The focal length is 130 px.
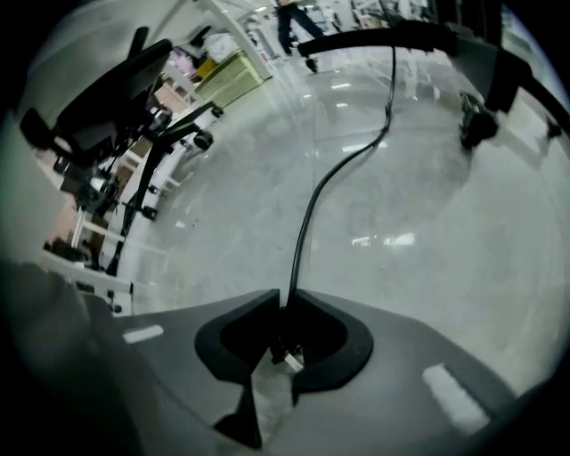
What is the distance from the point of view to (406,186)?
0.117 meters

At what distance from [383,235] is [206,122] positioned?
0.873 m

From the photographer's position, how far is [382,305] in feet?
0.323

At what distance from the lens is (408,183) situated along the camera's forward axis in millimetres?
118

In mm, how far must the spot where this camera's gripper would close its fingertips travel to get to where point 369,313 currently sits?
70

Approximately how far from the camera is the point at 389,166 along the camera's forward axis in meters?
0.133

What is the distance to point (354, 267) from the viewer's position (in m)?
0.111

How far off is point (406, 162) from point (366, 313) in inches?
7.00

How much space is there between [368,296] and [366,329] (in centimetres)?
6.3

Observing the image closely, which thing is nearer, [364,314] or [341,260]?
[364,314]

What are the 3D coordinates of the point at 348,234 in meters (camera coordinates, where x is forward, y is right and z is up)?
(0.122, 0.059, -0.009)

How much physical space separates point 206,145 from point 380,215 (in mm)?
505

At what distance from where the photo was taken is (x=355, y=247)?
11.7 centimetres

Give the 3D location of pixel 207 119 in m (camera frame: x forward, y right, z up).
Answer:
(0.535, -0.422, 0.554)

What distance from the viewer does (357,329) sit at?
4.9cm

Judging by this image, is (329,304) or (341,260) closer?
(329,304)

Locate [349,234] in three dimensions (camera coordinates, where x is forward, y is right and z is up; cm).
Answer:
(12.2, 6.0, -0.9)

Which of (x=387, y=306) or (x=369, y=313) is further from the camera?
(x=387, y=306)

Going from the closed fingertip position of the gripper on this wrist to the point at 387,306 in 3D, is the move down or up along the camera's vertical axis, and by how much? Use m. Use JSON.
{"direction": "down", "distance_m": 0.024}

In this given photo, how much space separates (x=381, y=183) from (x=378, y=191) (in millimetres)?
12

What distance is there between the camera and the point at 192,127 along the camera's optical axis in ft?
1.020

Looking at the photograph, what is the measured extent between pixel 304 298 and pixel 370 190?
5.11 inches

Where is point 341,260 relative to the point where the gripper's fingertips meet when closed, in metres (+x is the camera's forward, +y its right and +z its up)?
(0.009, 0.056, 0.021)

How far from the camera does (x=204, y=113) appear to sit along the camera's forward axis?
499mm
